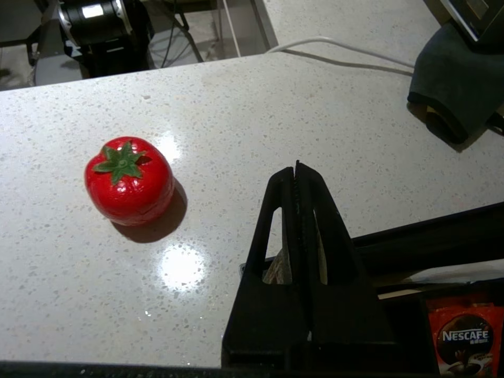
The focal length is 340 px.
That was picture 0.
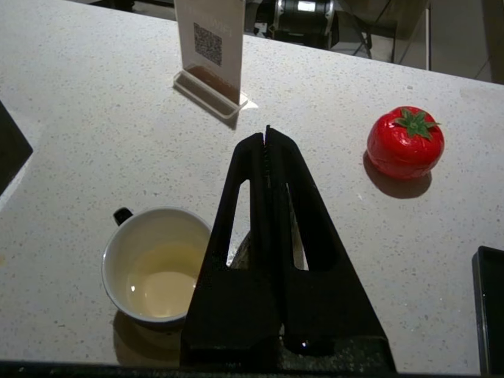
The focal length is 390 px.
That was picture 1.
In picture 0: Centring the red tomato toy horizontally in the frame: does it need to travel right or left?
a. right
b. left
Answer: a.
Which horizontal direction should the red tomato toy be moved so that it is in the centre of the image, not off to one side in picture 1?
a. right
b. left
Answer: b.
